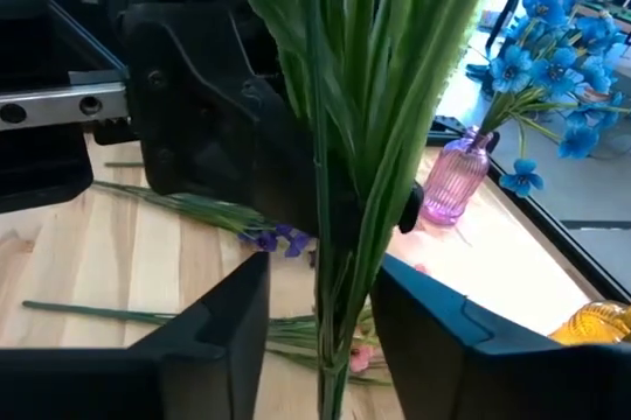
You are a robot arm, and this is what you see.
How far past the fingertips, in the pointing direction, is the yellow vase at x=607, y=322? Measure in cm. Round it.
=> About 15 cm.
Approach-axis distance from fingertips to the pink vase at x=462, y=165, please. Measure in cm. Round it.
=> About 35 cm.
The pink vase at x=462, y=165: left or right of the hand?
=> Right.
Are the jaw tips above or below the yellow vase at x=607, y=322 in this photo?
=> Above.
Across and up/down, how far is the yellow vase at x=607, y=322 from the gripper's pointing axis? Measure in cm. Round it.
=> 24 cm right, then 13 cm down.
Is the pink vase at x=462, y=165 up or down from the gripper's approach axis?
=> Down.
